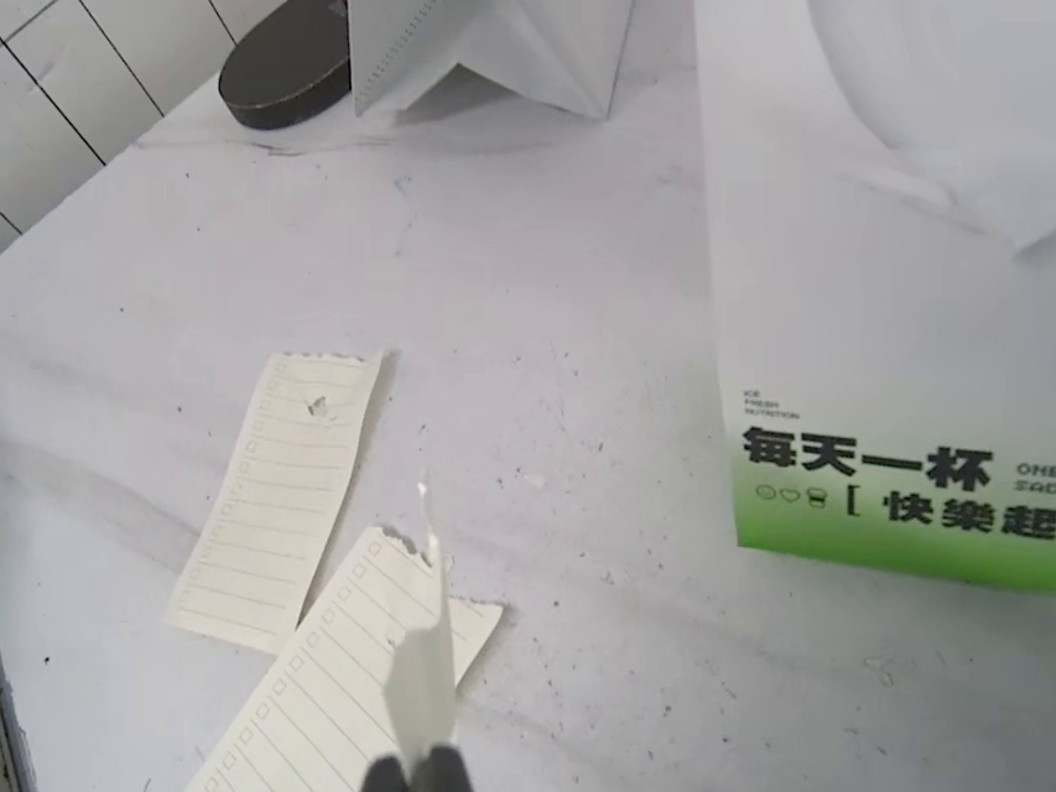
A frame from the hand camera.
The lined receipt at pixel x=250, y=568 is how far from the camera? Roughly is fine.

35 cm

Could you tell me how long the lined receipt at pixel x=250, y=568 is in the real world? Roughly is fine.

13 cm

